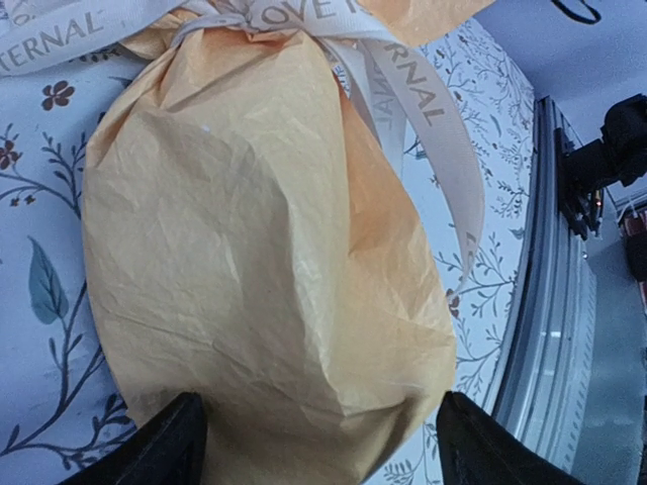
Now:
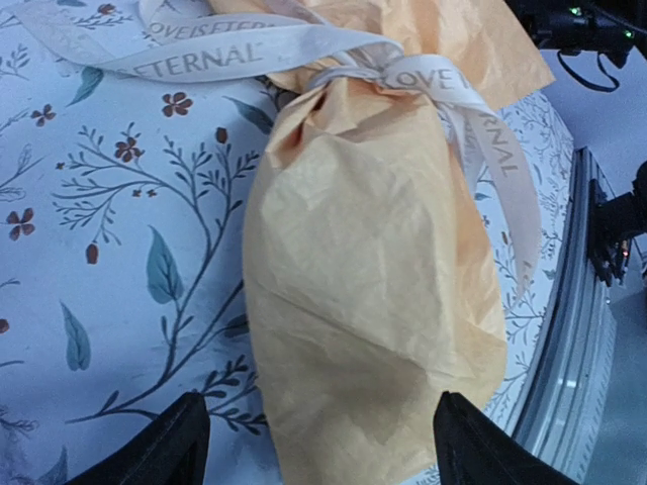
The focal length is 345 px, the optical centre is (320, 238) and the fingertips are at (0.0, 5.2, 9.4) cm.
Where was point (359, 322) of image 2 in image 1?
[219, 337]
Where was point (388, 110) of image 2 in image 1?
[252, 60]
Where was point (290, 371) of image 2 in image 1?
[161, 396]
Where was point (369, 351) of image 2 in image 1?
[234, 371]
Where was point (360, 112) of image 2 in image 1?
[215, 70]
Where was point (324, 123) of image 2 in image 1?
[163, 94]
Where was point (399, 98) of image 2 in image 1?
[274, 43]
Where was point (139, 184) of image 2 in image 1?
[16, 191]
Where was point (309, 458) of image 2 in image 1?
out of view
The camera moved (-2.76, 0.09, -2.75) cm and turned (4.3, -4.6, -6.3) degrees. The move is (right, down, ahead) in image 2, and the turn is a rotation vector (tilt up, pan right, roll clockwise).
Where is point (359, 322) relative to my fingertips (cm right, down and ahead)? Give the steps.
In image 1: (219, 337)
Lens distortion: small
Corrected for the turn = (219, 337) rotated by (-4.3, 4.6, 6.3) degrees = (235, 353)
Parallax in x = 235 − 359 = -124 px
Pixels from centre = 235 − 320 = -85 px
Depth = (focal length × move right − pixels from centre × move ahead) / parallax = (345 × (-2.76) − (-85) × (-2.75)) / (-124) = (-952.2 − 233.75) / (-124) = -1185.95 / (-124) = 9.6 cm
Right of the camera = (x − centre x) × depth / focal length = (359 − 320) × 9.6 / 345 = 1.1 cm
Down from the camera = (y − centre y) × depth / focal length = (322 − 238) × 9.6 / 345 = 2.3 cm
Offset = (right, down, depth) − fingertips = (1.1, 2.3, 9.6) − (0.0, 5.2, 9.4) = (1.1, -2.9, 0.2) cm
Between the fingers? no
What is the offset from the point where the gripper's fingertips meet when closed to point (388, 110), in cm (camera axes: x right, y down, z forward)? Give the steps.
In image 1: (252, 60)
Lens distortion: too large to triangulate
Depth by eye ≈ 12.6 cm
Right of the camera ≈ 2.6 cm
Down from the camera ≈ -5.0 cm
Offset = (right, down, depth) − fingertips = (2.6, -5.0, 12.6) − (0.0, 5.2, 9.4) = (2.6, -10.2, 3.2) cm
Between the fingers? no
